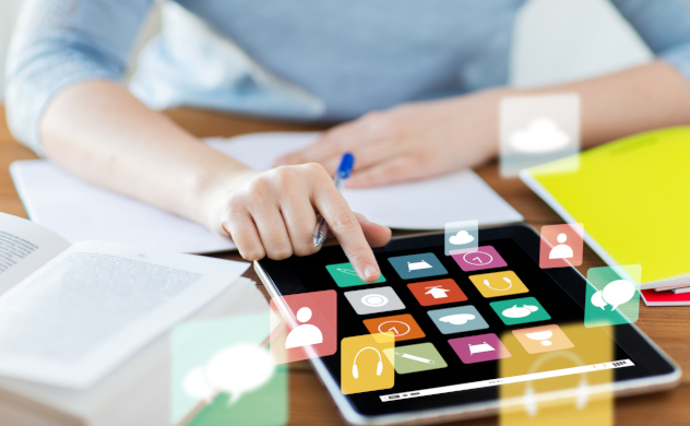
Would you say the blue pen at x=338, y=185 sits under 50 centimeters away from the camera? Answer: Nope.
